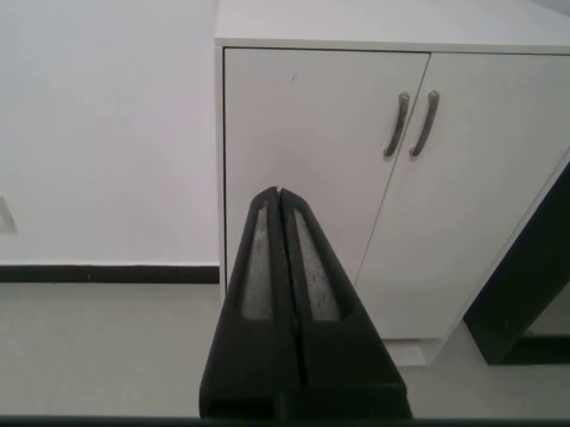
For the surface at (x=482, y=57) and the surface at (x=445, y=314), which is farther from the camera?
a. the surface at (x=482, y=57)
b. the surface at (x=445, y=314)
b

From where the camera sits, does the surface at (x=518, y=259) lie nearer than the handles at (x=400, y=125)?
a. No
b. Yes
a

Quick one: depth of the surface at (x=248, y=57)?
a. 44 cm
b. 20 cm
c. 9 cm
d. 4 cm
a

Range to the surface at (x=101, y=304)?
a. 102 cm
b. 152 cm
a

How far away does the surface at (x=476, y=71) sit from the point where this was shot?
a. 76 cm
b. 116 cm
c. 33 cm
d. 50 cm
d

